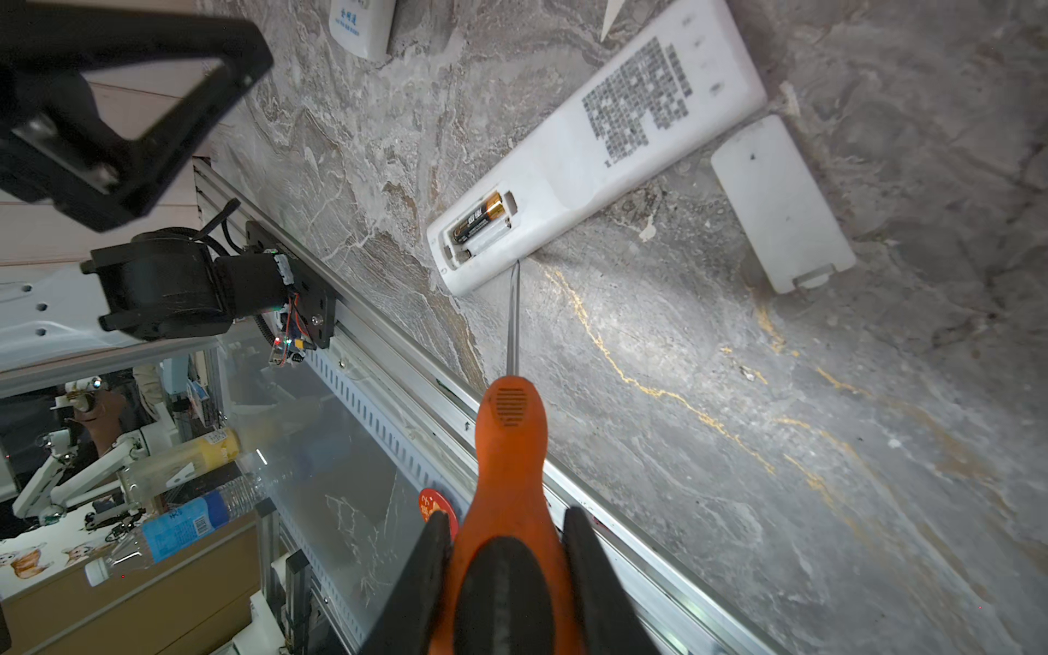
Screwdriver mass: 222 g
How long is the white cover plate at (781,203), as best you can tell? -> approx. 62 mm
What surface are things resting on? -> They are on a grey marble-patterned tabletop with golden veins.
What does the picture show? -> A gripper holds an orange-and-black screwdriver with its tip beside a white remote-like device whose battery compartment is open, on a grey marbled surface.
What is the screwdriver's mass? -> 222 g
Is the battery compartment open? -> Yes, it's open.
